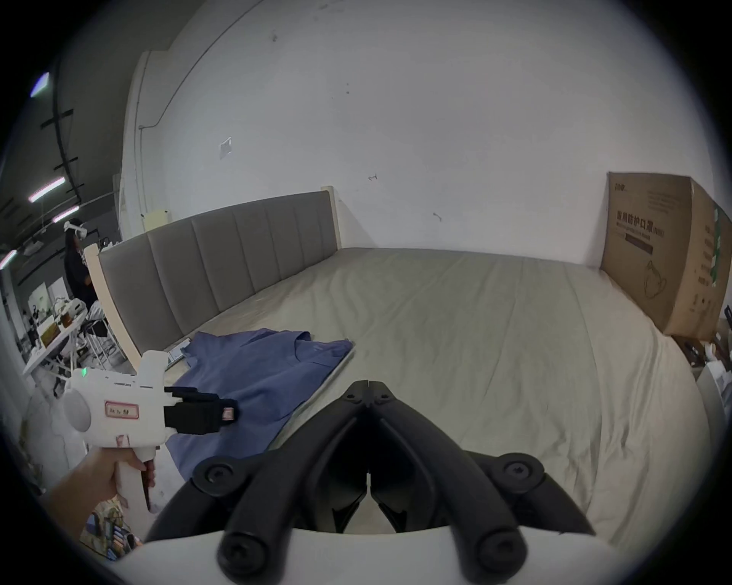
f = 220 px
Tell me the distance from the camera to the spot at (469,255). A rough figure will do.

Roughly 91 cm from the viewpoint.

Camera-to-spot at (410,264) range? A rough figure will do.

It's about 87 cm away.

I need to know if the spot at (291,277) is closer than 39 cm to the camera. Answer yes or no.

no

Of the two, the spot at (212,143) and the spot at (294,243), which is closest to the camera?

I'd say the spot at (294,243).

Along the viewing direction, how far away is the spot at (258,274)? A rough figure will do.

Estimated at 79 cm.

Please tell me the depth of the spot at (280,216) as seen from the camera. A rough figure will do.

It's roughly 86 cm from the lens.

